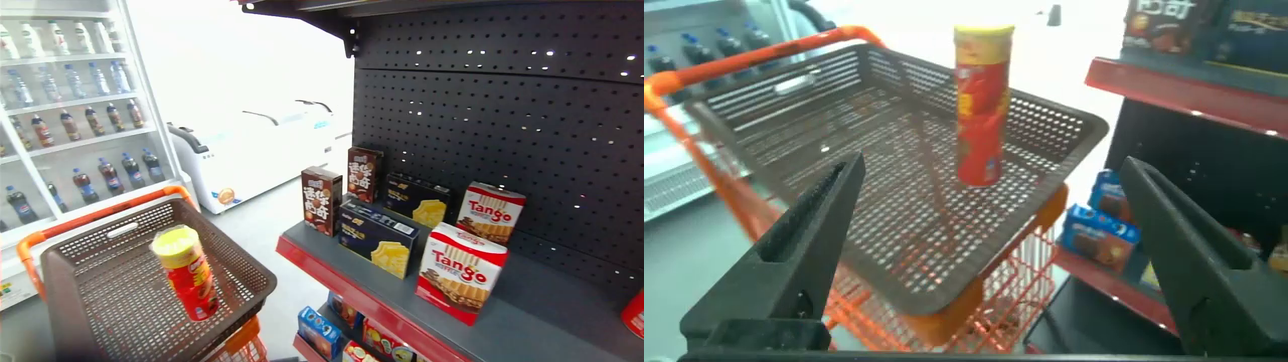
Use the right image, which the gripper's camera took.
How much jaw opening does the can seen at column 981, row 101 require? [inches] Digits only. 2.2
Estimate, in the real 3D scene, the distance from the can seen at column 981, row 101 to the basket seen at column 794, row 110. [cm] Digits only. 39.6
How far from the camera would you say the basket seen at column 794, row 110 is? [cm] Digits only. 58.8
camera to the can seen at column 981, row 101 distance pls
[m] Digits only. 0.356
